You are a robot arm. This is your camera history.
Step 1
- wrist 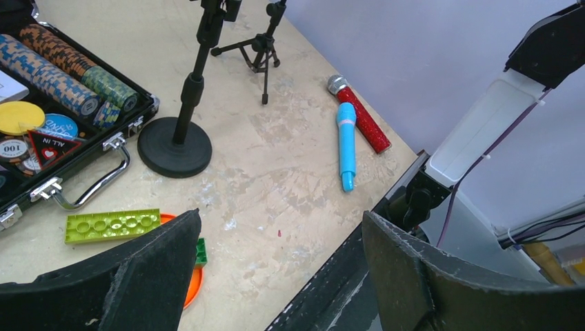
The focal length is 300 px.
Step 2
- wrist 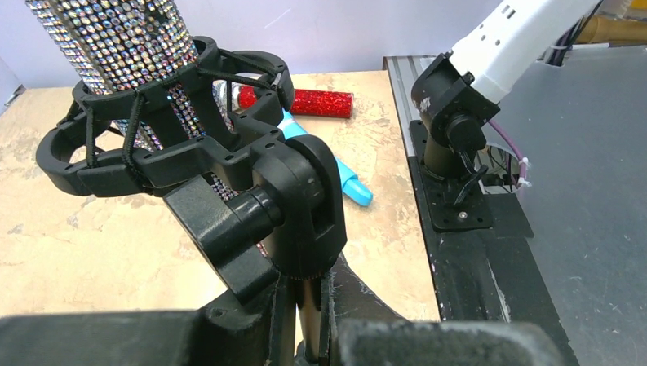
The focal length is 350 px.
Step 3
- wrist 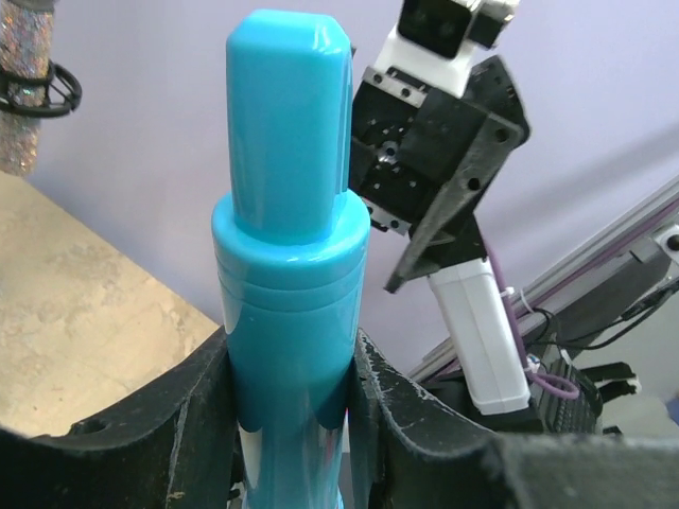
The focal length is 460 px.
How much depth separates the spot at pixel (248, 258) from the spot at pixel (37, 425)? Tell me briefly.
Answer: About 44.0 cm.
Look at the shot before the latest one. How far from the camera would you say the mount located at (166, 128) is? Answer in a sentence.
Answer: It's about 12.1 cm away.
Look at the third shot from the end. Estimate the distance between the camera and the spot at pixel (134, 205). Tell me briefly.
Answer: Depth: 39.2 cm.
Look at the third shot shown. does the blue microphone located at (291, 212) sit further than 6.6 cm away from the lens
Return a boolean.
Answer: true
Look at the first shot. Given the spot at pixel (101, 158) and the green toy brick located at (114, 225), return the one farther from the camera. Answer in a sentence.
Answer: It's the spot at pixel (101, 158).
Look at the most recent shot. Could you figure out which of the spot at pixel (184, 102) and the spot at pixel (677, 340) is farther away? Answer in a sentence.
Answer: I think the spot at pixel (677, 340).
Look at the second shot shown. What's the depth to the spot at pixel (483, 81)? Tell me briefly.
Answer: Maybe 33.3 cm.
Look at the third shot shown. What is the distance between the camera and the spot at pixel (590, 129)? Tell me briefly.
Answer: Looks like 64.2 cm.
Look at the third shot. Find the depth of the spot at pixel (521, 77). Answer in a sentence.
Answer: That's 61.6 cm.
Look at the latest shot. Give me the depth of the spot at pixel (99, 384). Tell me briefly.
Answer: Approximately 61.2 cm.
